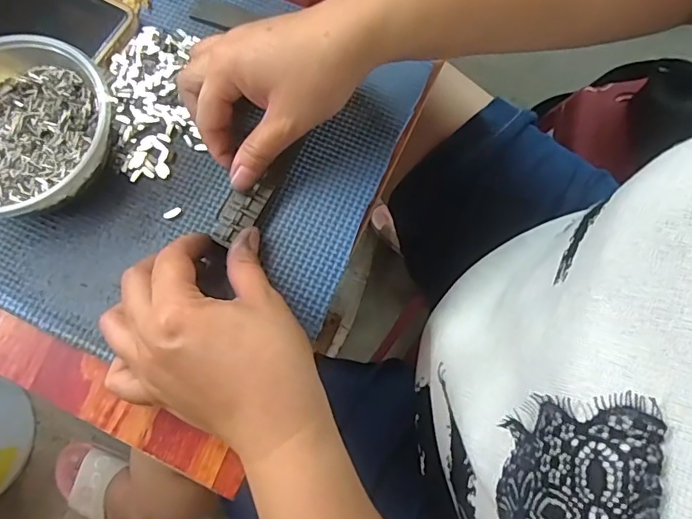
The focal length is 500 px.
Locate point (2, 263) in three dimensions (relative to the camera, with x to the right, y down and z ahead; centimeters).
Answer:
(-21.1, 0.2, 30.0)

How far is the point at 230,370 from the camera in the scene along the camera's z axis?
0.229 m

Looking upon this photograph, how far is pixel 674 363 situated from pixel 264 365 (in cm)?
15.9

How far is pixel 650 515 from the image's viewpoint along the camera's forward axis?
0.155 meters

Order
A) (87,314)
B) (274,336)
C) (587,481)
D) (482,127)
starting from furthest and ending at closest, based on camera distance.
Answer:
(482,127), (87,314), (274,336), (587,481)

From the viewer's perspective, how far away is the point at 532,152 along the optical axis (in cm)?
47.7

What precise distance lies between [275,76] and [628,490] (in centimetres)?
22.6

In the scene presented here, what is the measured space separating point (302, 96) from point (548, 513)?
212 millimetres

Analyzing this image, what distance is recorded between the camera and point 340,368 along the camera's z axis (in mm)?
501

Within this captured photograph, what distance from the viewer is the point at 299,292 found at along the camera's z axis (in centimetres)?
30.2

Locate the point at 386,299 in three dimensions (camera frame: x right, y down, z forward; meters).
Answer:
(0.088, 0.086, 1.114)

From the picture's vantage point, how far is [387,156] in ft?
1.093

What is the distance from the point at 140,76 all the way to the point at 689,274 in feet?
1.073

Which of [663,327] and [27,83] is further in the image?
[27,83]

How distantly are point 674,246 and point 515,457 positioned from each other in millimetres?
107

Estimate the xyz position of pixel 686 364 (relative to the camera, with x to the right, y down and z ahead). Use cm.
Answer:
(11.3, 3.5, 17.6)

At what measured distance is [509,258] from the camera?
1.343ft

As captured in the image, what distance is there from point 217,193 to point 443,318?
18.7cm

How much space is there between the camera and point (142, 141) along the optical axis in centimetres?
32.3

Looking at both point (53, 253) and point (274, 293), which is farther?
point (53, 253)

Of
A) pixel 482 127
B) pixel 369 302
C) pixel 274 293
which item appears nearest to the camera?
pixel 274 293

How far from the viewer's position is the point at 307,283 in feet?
0.999

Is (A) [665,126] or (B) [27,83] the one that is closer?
(B) [27,83]
